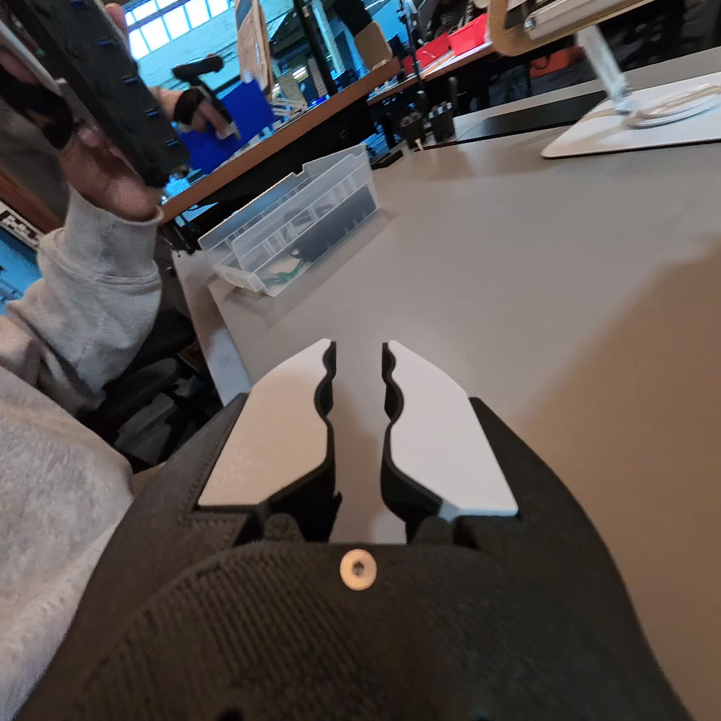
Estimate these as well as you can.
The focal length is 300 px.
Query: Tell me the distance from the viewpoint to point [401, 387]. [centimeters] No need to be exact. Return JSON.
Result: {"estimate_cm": 10}
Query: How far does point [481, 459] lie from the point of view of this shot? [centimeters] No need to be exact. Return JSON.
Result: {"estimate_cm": 8}
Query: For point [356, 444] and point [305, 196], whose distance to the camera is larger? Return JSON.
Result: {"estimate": "point [305, 196]"}
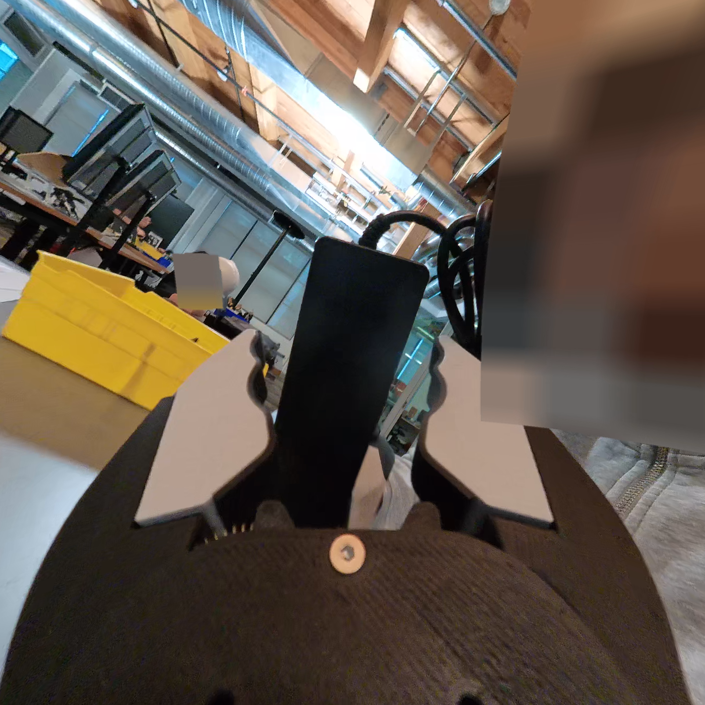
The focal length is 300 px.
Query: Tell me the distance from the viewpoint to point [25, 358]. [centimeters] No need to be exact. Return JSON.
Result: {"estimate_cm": 31}
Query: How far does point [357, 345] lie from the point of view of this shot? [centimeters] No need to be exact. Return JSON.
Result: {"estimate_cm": 14}
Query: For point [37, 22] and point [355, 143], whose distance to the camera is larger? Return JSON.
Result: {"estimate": "point [37, 22]"}
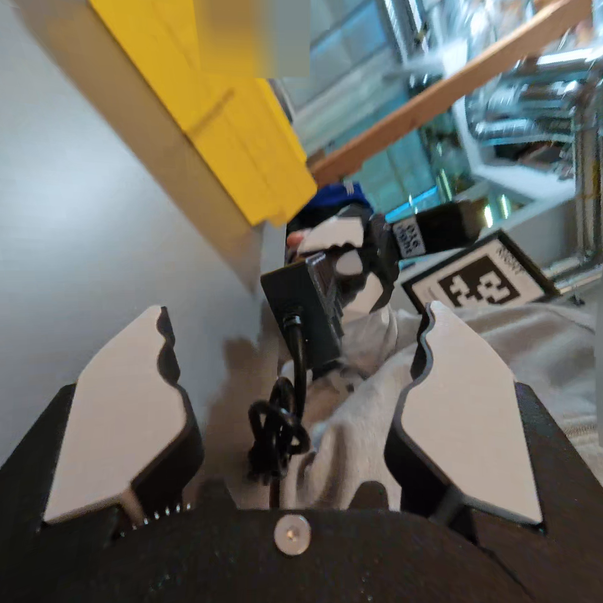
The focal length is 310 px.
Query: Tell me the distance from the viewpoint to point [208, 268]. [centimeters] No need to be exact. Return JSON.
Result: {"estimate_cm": 27}
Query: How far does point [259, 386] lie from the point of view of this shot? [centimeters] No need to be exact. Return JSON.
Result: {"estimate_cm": 25}
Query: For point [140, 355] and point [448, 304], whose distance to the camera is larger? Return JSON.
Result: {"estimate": "point [448, 304]"}
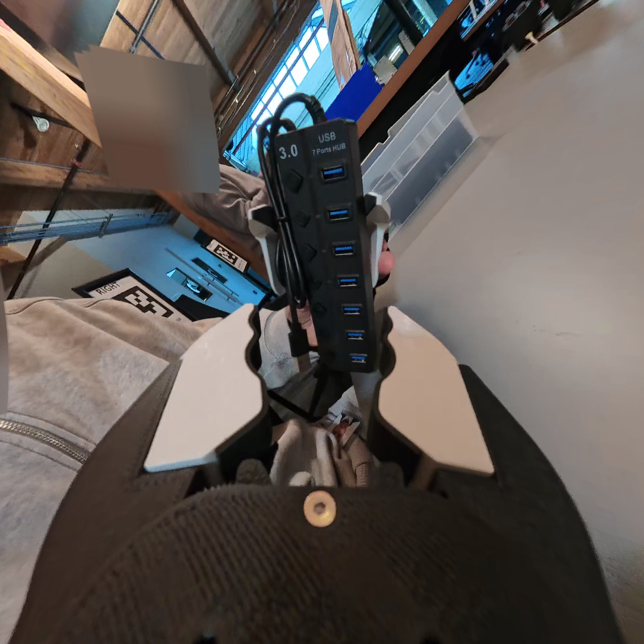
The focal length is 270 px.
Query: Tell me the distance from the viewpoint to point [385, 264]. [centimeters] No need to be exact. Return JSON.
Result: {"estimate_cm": 20}
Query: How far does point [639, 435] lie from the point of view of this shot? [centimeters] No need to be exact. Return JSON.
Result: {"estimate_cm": 10}
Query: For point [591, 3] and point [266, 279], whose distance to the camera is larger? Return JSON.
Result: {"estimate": "point [266, 279]"}
